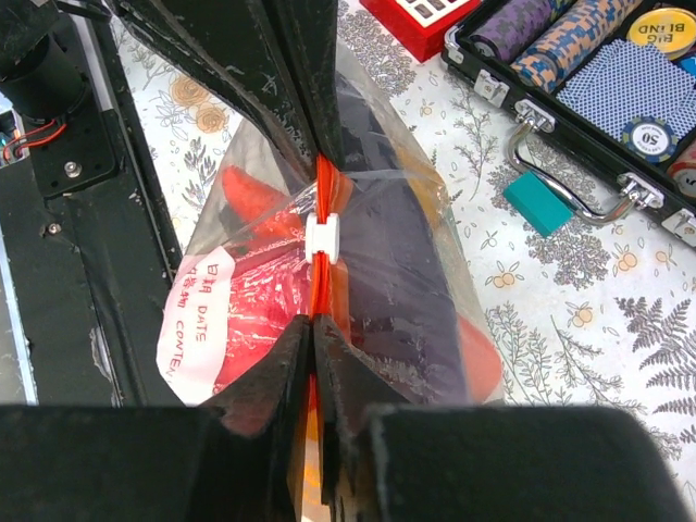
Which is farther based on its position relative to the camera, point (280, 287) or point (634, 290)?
point (634, 290)

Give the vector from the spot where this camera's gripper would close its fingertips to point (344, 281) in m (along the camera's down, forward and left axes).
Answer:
(-0.013, 0.005, -0.010)

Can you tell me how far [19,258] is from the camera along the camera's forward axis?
0.37m

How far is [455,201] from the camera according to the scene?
395 millimetres

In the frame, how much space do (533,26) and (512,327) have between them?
250 mm

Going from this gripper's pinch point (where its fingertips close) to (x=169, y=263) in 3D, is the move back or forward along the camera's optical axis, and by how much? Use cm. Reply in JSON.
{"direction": "forward", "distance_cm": 22.7}

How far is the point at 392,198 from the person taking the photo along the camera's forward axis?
171 millimetres

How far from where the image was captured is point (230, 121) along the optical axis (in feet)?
1.37

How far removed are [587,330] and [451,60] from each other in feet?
0.81

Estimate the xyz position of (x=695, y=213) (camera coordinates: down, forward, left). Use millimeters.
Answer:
(-33, 349, -245)

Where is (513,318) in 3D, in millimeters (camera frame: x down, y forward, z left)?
(43, 364, -124)

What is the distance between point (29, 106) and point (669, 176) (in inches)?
20.10

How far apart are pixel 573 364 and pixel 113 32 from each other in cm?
51.1

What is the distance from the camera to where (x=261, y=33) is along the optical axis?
104 millimetres

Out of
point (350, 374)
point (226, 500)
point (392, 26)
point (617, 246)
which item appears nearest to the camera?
point (226, 500)

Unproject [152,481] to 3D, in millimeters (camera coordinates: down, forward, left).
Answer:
(15, 30, 13)

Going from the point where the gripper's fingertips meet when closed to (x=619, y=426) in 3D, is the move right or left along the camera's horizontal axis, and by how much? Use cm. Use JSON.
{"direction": "right", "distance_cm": 3.1}

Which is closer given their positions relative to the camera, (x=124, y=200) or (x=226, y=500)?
(x=226, y=500)

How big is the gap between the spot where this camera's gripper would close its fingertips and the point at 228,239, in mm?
51

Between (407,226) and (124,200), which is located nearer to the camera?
(407,226)

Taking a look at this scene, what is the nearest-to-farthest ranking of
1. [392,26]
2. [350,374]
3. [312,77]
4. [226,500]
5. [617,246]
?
[226,500]
[350,374]
[312,77]
[617,246]
[392,26]

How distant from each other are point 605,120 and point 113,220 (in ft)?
1.35

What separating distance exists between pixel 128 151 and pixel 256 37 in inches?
13.95

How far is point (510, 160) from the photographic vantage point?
399 millimetres

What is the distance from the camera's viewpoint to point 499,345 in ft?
1.17

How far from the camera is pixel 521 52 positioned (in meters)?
0.41

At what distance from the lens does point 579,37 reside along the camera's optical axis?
1.282 feet
